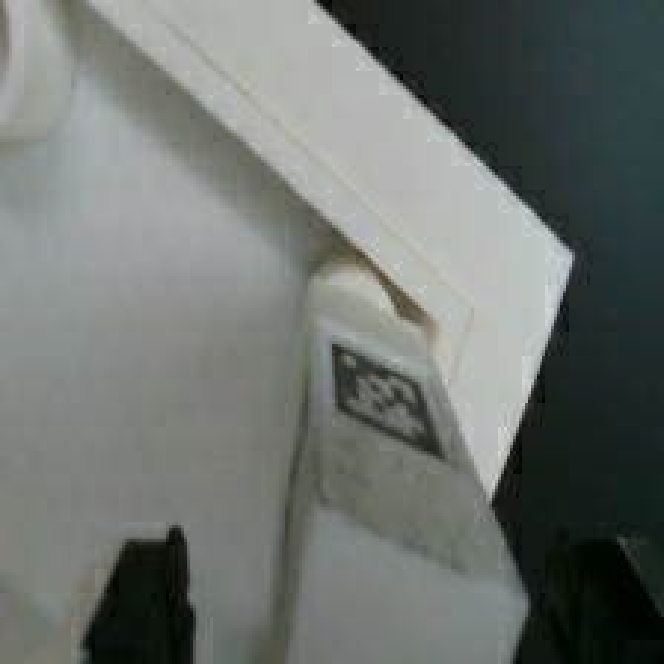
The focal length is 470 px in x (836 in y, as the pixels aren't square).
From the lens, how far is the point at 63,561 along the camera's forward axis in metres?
0.168

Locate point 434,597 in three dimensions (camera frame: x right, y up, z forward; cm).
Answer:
(1.3, -2.0, 6.2)

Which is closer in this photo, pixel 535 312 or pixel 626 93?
pixel 535 312

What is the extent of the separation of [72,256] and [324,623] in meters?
0.133

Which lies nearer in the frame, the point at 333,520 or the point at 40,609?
the point at 333,520

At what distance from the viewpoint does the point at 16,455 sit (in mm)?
164

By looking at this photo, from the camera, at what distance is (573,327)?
160 mm

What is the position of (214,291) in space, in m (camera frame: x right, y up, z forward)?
(-0.041, 0.007, 0.157)

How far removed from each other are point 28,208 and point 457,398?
0.142m

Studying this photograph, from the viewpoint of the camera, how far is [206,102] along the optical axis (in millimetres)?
125

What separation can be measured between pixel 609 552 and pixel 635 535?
4.40 inches

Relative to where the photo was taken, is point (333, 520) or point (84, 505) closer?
point (333, 520)

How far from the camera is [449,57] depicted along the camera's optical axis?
0.492 feet

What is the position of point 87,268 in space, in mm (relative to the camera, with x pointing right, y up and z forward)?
(-83, 11, 157)

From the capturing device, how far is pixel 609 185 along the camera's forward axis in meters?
0.155

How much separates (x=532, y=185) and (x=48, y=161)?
0.158 meters

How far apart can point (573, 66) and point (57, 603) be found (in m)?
0.205

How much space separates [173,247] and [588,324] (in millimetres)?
141

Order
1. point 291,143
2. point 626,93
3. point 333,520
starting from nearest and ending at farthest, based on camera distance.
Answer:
point 333,520 → point 291,143 → point 626,93

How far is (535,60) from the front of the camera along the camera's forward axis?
0.493 feet

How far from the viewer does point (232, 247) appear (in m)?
0.156

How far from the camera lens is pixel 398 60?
5.91 inches

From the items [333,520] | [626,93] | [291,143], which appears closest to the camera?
[333,520]
